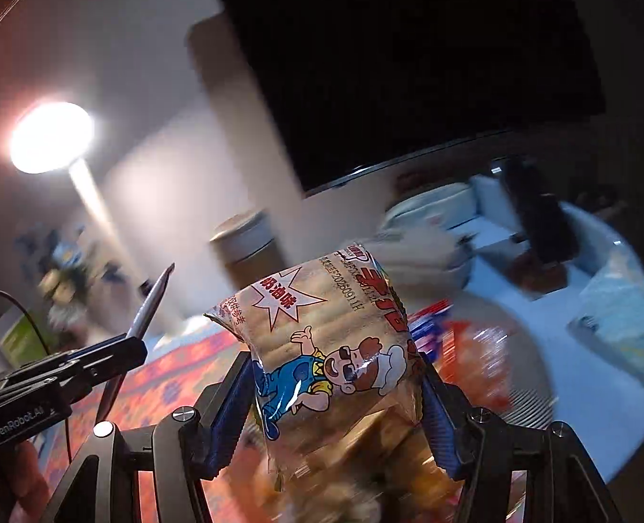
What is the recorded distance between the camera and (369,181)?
0.566 meters

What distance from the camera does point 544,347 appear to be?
0.238m

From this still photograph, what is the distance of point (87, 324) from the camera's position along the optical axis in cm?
50.3

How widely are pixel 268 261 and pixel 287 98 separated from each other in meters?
0.263

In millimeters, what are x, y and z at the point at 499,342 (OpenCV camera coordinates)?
(128, 57, 178)

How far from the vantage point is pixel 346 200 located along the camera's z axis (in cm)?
57.5

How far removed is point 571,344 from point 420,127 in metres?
0.389

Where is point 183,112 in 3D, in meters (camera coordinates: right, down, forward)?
(-0.256, -0.280, 0.450)

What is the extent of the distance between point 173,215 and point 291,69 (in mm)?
350

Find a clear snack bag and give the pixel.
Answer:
(327, 343)

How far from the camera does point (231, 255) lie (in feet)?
0.901

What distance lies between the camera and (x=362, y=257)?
13.4cm

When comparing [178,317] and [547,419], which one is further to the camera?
[178,317]

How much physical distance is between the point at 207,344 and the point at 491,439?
1.564 ft

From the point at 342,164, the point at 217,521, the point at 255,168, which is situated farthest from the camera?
the point at 255,168

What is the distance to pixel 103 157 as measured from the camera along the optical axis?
43.9 centimetres

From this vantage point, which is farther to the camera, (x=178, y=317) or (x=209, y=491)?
(x=178, y=317)

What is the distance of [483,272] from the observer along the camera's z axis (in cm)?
38.6
